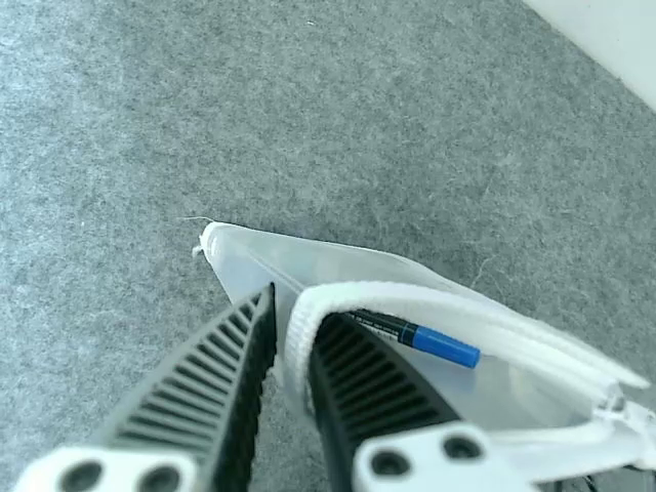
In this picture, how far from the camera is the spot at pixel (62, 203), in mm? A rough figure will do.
274 millimeters

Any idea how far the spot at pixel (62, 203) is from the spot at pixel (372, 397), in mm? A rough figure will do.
253 millimeters

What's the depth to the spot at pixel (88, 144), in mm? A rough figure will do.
282 millimeters

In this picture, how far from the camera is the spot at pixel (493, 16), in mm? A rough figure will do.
366 millimeters

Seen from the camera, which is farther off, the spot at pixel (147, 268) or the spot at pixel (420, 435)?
The spot at pixel (147, 268)

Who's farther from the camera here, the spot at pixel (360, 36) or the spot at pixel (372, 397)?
The spot at pixel (360, 36)

